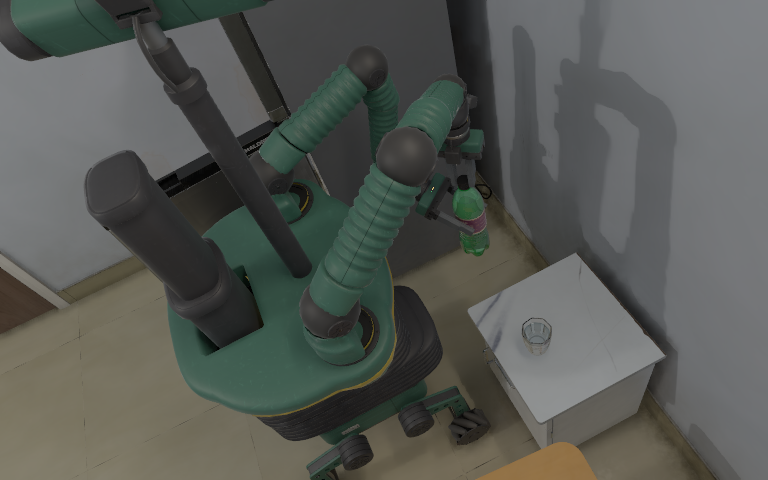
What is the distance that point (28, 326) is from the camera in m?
2.468

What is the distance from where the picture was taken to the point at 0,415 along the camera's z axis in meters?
2.224

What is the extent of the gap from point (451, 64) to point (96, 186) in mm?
996

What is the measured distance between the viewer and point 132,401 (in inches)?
83.49

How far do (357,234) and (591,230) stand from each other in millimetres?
859

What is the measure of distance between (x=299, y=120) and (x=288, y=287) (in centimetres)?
35.1

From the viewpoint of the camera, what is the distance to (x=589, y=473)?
1223 millimetres

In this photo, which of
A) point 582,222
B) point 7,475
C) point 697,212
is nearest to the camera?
point 697,212

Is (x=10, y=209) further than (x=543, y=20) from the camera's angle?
Yes

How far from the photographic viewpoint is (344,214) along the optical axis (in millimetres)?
1269

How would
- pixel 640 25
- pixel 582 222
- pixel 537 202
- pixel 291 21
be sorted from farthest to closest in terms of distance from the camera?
pixel 537 202, pixel 582 222, pixel 291 21, pixel 640 25

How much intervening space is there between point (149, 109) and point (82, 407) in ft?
3.832

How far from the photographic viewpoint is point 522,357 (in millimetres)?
1415

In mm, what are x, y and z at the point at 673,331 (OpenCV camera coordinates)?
(685, 216, 1324)

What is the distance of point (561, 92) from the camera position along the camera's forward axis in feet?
4.269

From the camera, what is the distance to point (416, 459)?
175.7 centimetres

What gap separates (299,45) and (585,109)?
67.1 centimetres

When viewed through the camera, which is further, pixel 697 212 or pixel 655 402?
pixel 655 402

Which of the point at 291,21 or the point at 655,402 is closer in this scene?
the point at 291,21

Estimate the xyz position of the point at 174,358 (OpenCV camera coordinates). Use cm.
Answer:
(-82.0, 46.4, 219.1)

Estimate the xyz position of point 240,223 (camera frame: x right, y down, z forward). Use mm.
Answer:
(-340, -39, 1326)

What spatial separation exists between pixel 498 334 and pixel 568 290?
0.736 feet

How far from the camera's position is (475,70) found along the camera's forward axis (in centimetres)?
176.1
